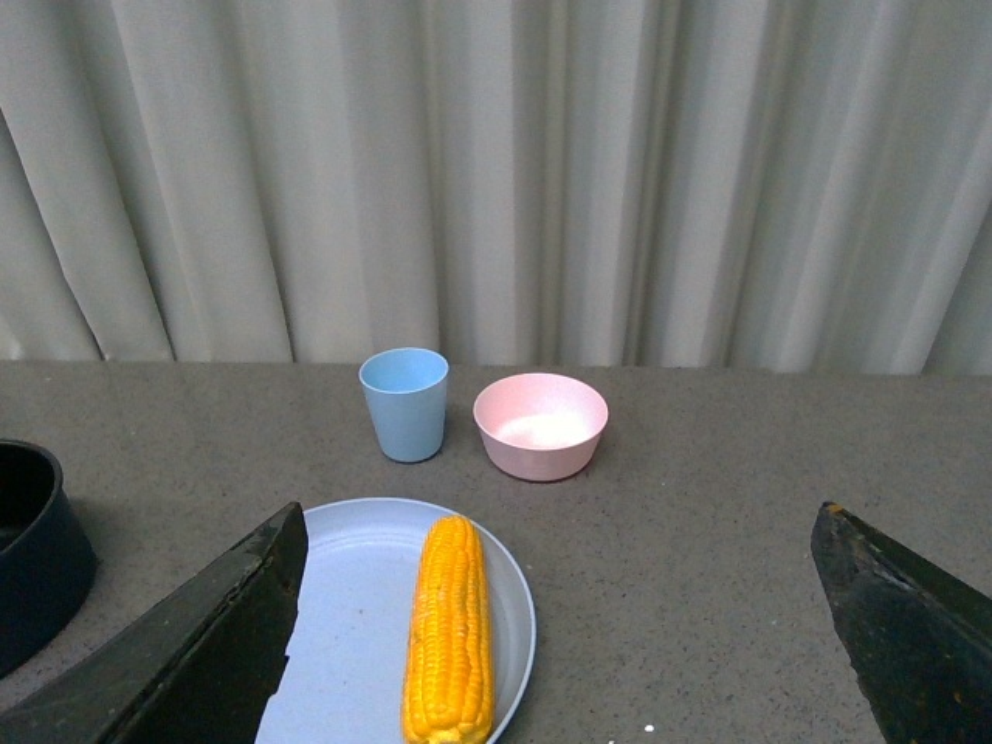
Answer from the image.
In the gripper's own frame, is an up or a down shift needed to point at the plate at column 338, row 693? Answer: down
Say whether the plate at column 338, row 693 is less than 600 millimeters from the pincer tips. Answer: yes
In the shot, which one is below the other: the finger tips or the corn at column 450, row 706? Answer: the corn at column 450, row 706
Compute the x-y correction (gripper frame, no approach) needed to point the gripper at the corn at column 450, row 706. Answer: 32 millimeters to the left, then 225 millimeters down
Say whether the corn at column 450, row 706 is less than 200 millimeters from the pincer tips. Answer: no
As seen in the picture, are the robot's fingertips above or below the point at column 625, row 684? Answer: above
